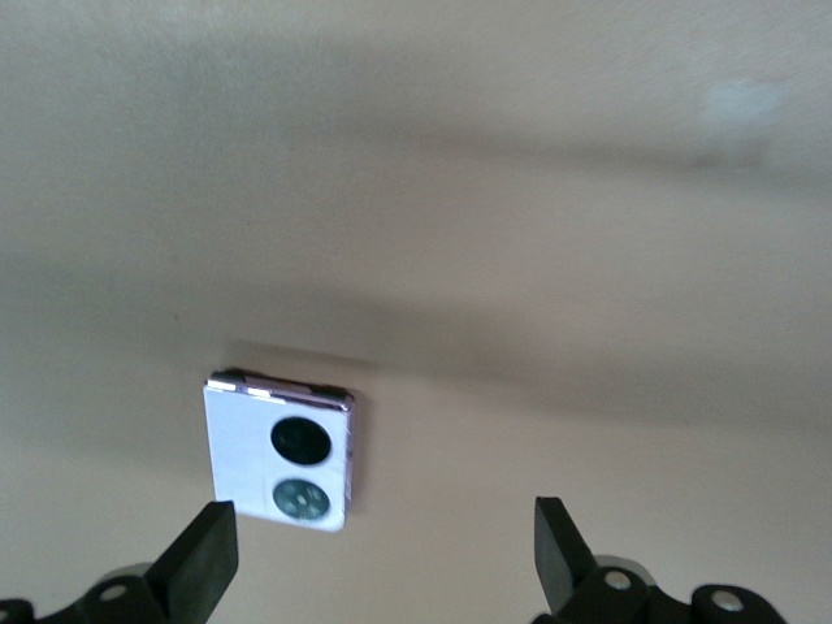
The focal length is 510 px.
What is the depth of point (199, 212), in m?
0.218
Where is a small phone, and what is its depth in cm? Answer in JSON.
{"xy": [278, 432], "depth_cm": 24.8}
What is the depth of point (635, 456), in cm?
24.1
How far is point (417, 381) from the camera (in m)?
0.241
